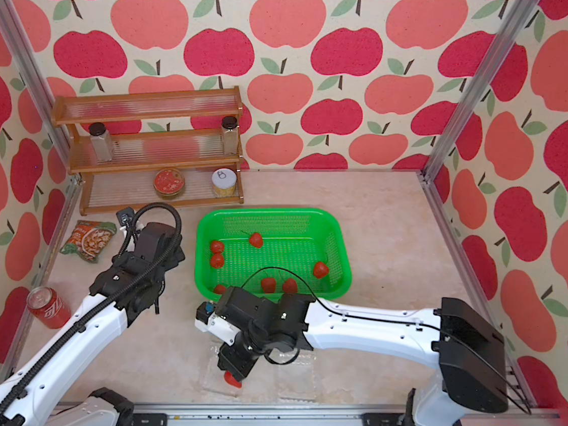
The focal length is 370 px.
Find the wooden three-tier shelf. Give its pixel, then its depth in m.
(154, 149), 1.184 m
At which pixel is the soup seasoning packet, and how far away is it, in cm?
(89, 239), 104.2 cm
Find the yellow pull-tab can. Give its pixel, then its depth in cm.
(224, 180), 112.5 cm
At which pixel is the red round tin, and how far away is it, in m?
(168, 183), 1.140 m
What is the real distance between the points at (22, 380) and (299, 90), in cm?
93.2
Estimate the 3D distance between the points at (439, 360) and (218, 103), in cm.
85.6
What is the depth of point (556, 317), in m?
0.777
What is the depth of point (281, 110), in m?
1.099
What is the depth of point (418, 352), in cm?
45.6
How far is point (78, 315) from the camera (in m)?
0.509
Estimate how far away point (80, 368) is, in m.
0.482
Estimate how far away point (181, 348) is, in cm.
86.6
